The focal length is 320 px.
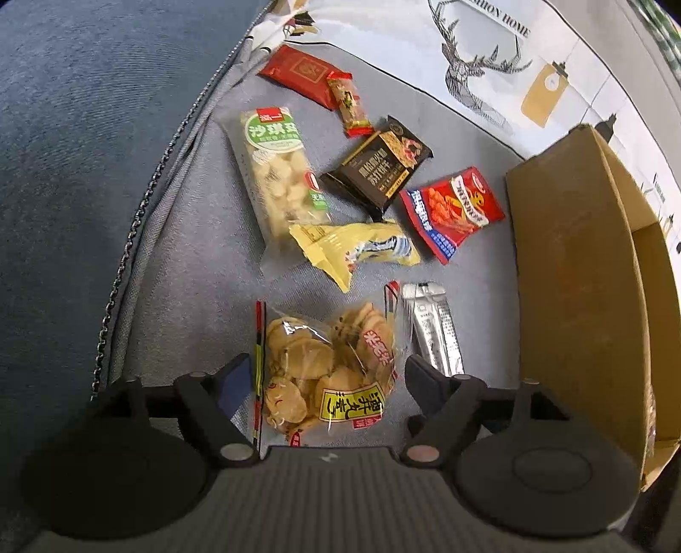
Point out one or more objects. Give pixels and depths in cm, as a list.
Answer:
- long green-labelled bag [281, 178]: 18.4 cm
- black packet [378, 164]: 23.0 cm
- cardboard box [570, 263]: 22.2 cm
- yellow packet [358, 248]: 16.4 cm
- red-and-blue chips packet [453, 210]: 26.1 cm

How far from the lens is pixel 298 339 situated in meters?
0.141

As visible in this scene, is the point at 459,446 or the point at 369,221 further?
the point at 369,221

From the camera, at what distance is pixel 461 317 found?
0.240m

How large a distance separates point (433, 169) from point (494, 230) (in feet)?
0.292

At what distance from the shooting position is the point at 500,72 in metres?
0.357

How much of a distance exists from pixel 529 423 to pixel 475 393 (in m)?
0.023

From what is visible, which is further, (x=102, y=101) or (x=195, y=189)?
(x=195, y=189)

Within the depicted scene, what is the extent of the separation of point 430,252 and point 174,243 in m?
0.189

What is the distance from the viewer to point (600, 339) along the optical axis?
178mm

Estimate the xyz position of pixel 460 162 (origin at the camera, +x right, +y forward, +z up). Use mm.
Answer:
(136, 296, 129)

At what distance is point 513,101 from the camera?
385mm

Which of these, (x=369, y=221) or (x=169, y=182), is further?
(x=369, y=221)

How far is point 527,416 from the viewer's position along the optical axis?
0.067 meters

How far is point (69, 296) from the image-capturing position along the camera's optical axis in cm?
8.2

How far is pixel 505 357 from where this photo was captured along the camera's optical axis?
0.815ft

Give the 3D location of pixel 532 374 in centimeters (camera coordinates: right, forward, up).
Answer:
(18.2, 23.6, -8.2)

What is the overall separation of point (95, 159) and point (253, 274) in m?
0.120
